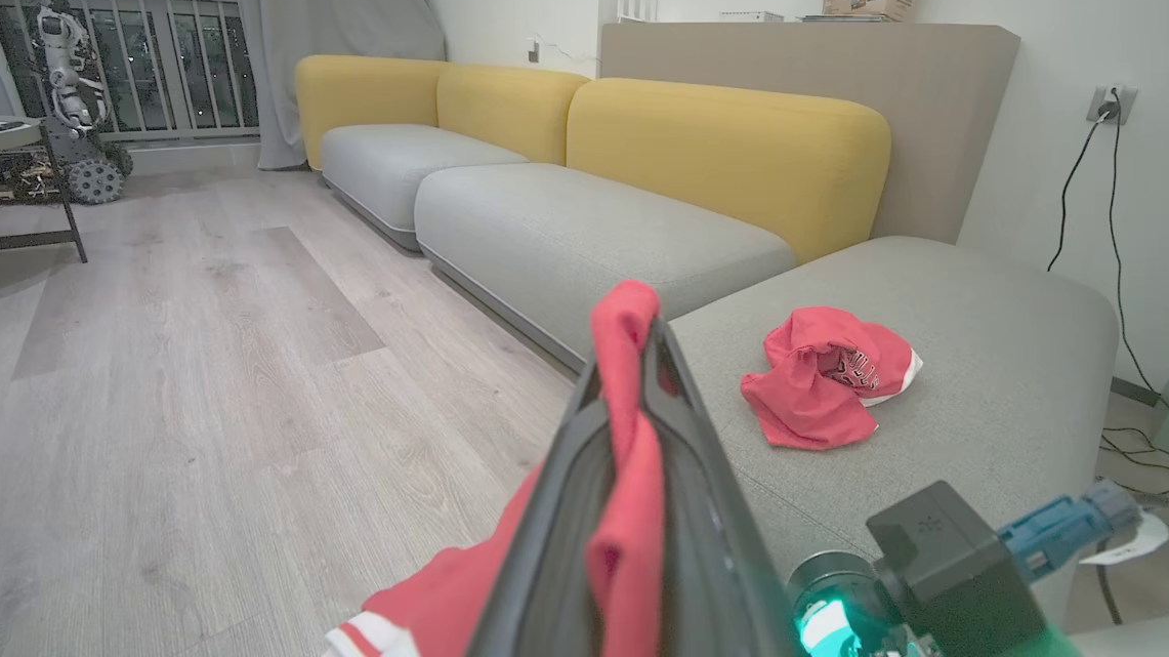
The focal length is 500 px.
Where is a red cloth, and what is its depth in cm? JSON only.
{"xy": [841, 361], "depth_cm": 52.9}
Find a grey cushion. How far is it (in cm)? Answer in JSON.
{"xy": [992, 424], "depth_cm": 56.4}
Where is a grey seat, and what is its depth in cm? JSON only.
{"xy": [536, 230], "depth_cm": 120.6}
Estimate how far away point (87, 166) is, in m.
2.065
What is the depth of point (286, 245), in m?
1.834
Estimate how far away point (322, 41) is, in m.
2.827
